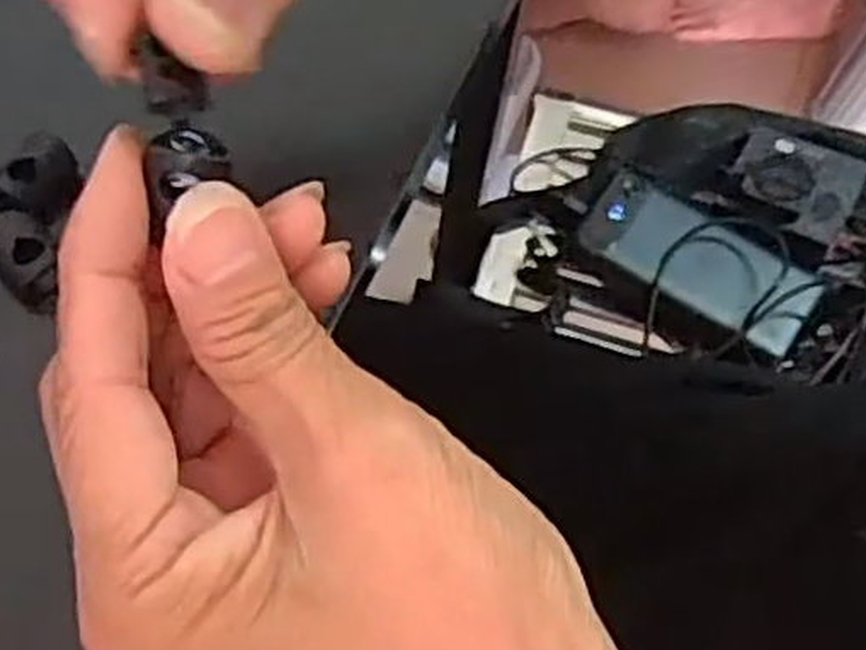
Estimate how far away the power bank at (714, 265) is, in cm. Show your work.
Edges: (584, 216), (797, 339)
Physical span ~ 16.1 cm
Span in pixels = sqrt((797 - 584)**2 + (339 - 216)**2) = 246 px
Focal length ~ 1130 px
Depth = focal length * physical span / span in pixels = 1130 * 16.1 / 246 = 74.0 cm
